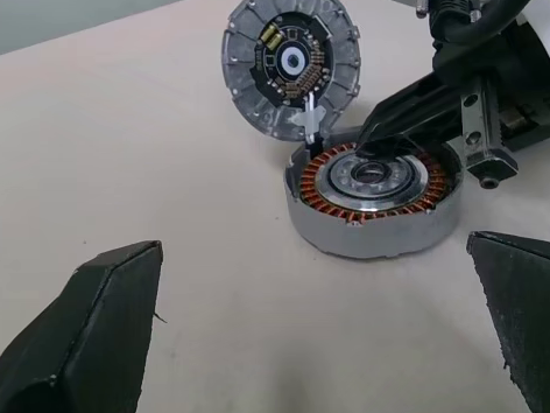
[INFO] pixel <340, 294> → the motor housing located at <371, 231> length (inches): 1
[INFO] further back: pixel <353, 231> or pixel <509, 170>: pixel <353, 231>
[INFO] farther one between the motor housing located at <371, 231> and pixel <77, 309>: motor housing located at <371, 231>
